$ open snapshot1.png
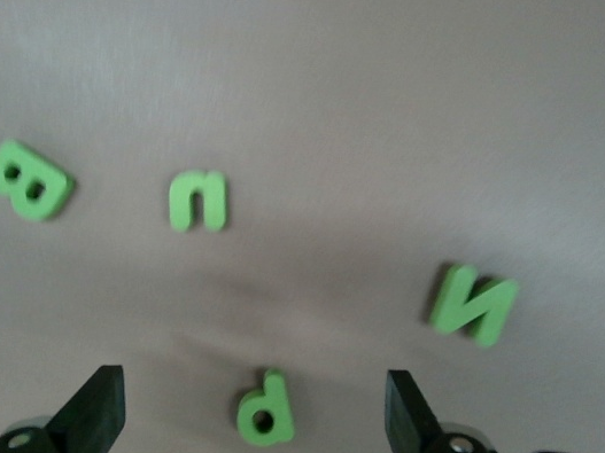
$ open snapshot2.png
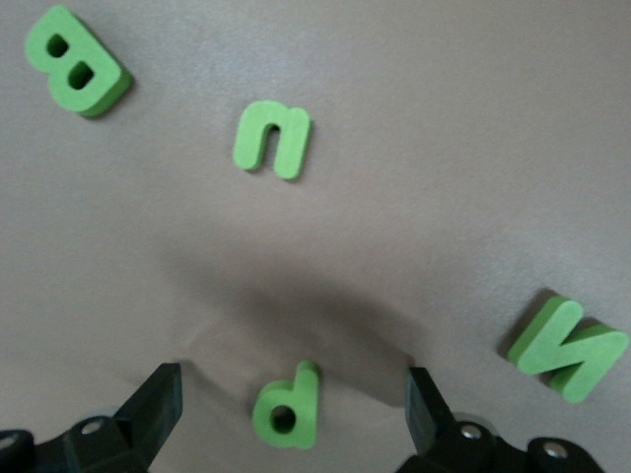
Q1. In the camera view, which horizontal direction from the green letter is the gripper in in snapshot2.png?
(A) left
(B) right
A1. (B)

